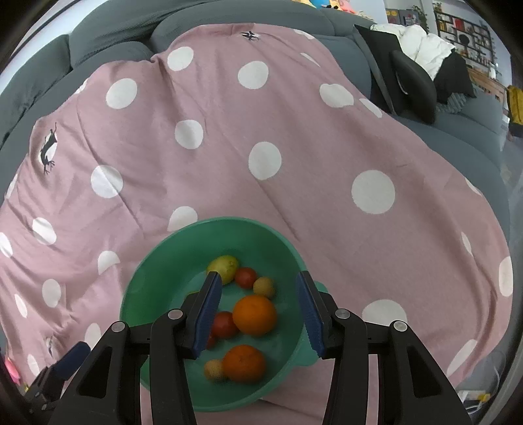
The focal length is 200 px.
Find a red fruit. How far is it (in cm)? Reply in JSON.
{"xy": [245, 276], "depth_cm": 23.6}
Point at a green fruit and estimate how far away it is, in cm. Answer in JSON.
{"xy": [226, 264], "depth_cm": 24.5}
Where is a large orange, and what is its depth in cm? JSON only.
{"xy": [255, 316], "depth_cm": 18.3}
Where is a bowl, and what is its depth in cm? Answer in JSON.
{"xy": [171, 272], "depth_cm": 24.8}
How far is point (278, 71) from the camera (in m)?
0.32
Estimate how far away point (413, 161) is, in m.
0.22
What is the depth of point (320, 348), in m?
0.07
